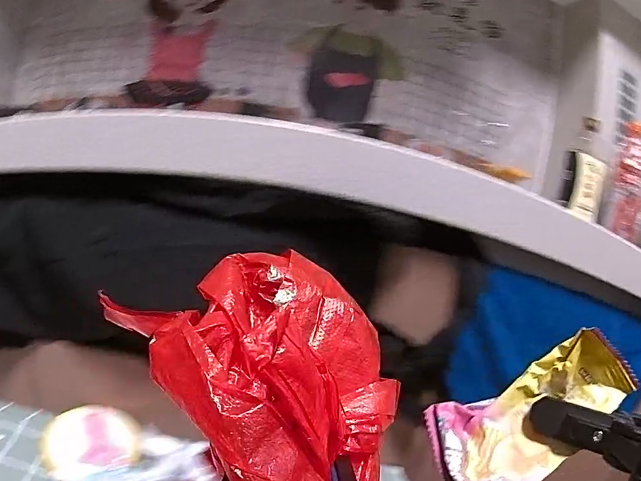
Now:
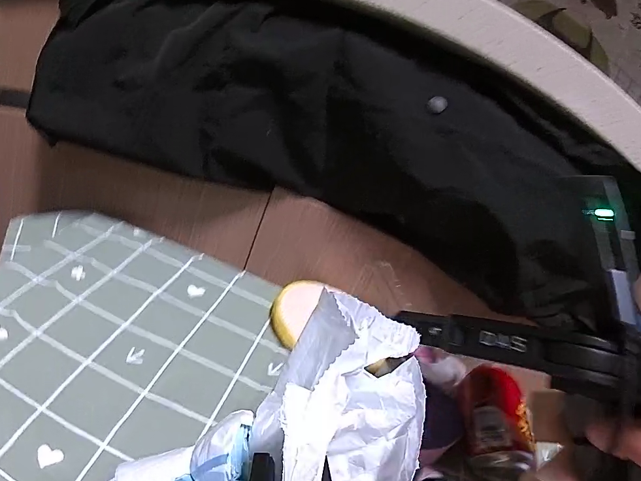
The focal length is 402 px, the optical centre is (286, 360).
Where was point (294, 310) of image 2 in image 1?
[57, 440]
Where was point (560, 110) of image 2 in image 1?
[206, 179]
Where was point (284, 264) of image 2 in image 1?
[63, 395]
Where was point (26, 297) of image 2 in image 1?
out of view
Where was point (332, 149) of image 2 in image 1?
[47, 301]
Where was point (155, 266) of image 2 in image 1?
out of view
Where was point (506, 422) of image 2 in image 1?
out of view
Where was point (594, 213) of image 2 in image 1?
moved
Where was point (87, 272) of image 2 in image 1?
out of view
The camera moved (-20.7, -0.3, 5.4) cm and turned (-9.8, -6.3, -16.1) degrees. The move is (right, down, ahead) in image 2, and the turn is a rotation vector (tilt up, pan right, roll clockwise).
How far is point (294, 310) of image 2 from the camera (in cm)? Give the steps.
In image 1: (57, 440)
Lens distortion: too large to triangulate
Estimated depth ~ 33.8 cm
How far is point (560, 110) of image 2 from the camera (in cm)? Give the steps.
In image 1: (206, 179)
Lens distortion: too large to triangulate
Estimated depth ~ 22.2 cm
